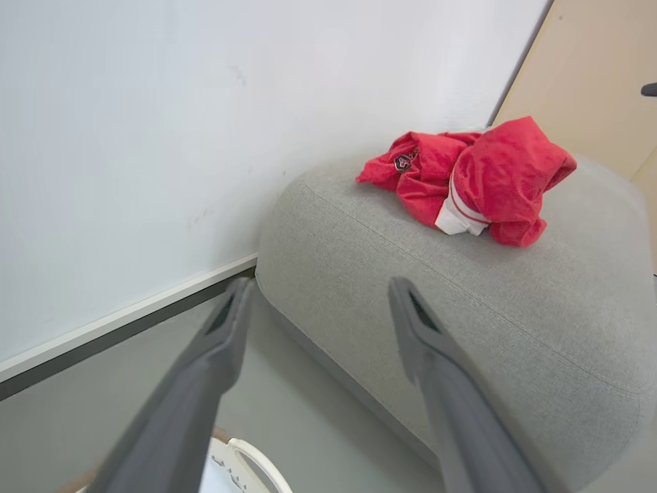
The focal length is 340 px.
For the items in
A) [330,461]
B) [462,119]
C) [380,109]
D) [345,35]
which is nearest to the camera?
[330,461]

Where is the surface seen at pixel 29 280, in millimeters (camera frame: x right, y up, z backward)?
(-379, -42, -393)

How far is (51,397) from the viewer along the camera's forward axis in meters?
0.458

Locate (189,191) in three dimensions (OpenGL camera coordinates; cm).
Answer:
(-21.8, 8.7, -51.8)

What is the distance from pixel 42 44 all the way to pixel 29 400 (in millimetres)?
476

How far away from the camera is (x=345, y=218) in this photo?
46.4 centimetres

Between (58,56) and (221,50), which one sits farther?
(221,50)

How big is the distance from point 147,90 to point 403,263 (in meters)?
0.377

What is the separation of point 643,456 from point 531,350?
22.48 inches

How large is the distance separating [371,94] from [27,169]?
643 millimetres

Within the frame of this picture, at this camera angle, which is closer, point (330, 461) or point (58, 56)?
point (58, 56)

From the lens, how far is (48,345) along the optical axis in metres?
0.453

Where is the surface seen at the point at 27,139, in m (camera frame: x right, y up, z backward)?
(-0.311, 0.112, -0.325)

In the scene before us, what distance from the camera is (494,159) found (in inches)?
15.09

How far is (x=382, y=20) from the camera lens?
64.9 centimetres

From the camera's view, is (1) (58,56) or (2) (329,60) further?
(2) (329,60)

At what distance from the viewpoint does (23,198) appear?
348 millimetres

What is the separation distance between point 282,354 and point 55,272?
0.390 metres

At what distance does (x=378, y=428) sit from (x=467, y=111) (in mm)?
1168

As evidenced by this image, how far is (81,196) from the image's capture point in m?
0.397

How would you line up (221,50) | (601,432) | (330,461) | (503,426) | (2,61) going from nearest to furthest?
(503,426)
(2,61)
(601,432)
(221,50)
(330,461)

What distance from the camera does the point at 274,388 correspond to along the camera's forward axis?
0.573 meters

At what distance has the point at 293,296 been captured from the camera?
0.535m
